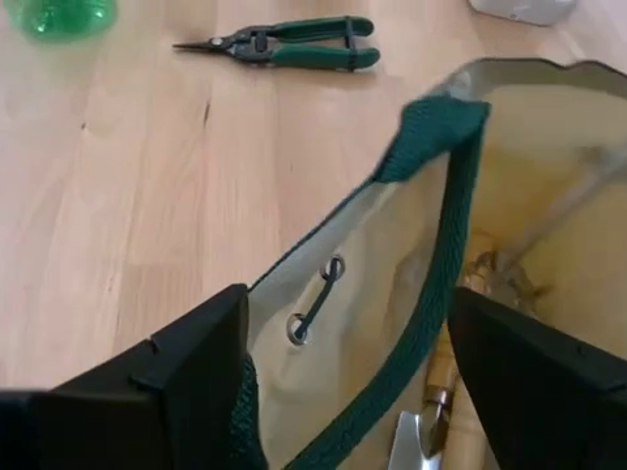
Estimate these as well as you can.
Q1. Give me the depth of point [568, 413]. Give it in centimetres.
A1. 6.3 cm or so.

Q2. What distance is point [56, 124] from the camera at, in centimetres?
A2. Point [56, 124] sits about 30.5 cm away.

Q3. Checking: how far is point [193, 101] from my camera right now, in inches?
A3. I'd say 12.7 in.

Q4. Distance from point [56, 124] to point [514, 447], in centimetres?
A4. ~34.0 cm

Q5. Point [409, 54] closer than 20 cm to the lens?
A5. nope

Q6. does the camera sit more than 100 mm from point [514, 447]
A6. nope

